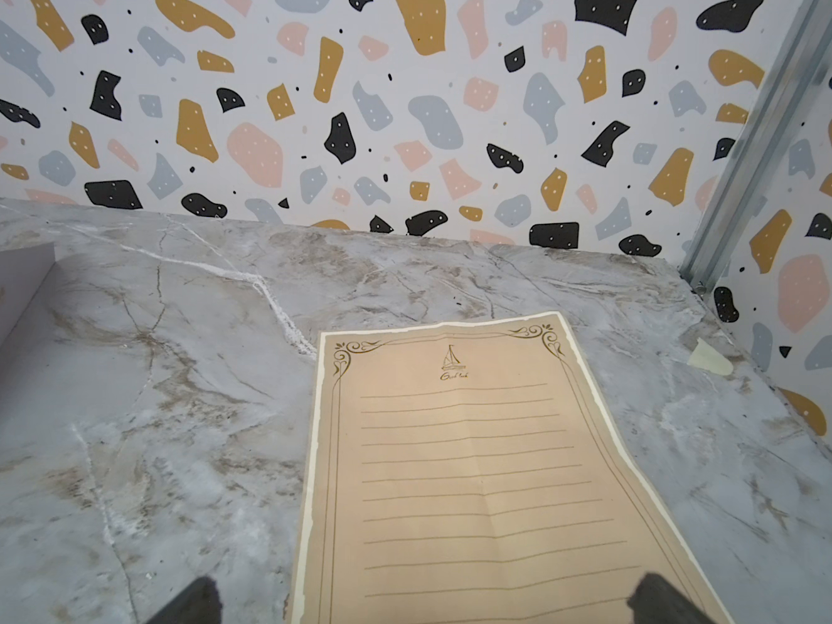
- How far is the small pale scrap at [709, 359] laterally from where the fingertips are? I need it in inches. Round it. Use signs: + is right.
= +9
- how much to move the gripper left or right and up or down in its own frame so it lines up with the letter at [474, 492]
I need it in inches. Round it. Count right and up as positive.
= [+1, -3]
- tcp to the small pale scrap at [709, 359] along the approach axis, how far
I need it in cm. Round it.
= 23
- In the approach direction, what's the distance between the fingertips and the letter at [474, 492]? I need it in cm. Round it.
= 11
